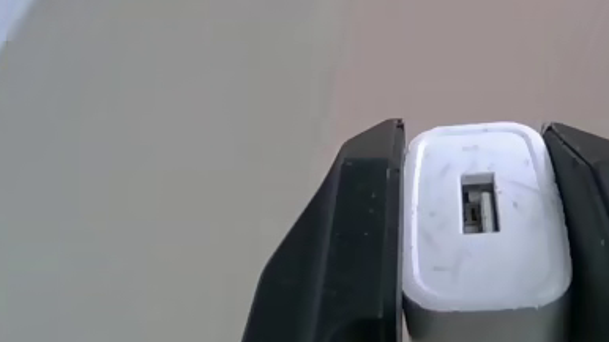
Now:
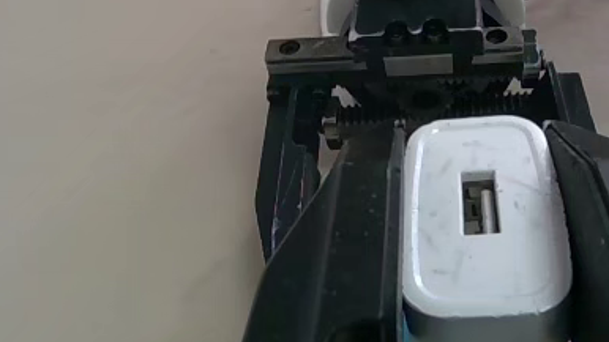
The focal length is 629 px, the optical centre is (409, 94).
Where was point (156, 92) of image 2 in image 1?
hidden
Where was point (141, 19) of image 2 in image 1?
[536, 83]
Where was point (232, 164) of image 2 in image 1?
out of view
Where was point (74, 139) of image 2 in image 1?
hidden
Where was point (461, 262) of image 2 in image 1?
moved
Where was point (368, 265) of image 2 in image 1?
on the gripper
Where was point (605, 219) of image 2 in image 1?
on the gripper
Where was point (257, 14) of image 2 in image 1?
out of view
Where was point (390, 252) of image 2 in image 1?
on the gripper
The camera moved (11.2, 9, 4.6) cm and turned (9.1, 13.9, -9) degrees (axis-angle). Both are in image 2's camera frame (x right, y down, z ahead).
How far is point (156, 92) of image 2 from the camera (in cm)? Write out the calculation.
In image 1: hidden, so can't triangulate
Estimated depth ≈ 25.2 cm
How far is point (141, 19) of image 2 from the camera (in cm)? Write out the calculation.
In image 1: (536, 83)
Lens distortion: small
With the camera's turn undone = (536, 83) rotated by (-9.1, -13.9, 9) degrees = (375, 191)
Parallax in x = 375 - 141 = 234 px
Pixels from centre = 375 - 409 = -34 px
Depth = (focal length × move right - pixels from centre × move ahead) / parallax = (629 × 11.2 - (-34) × 4.6) / 234 = (7044.8 - (-156.4)) / 234 = 7201.2 / 234 = 30.8 cm
